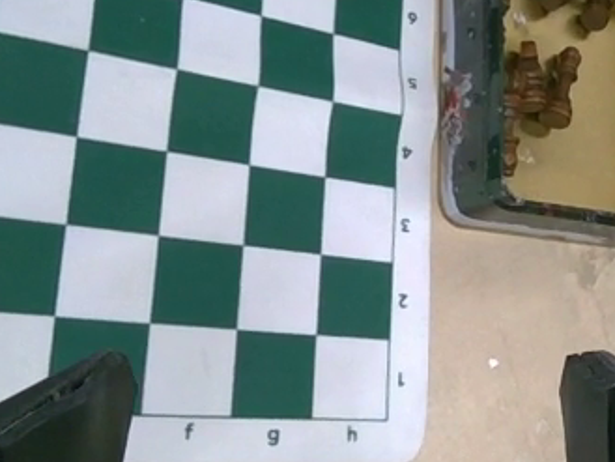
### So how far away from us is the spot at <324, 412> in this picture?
0.36m

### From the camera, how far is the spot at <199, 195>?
0.36m

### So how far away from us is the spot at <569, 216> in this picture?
0.38m

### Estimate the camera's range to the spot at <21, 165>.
0.33m

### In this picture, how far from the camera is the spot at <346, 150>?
0.39m

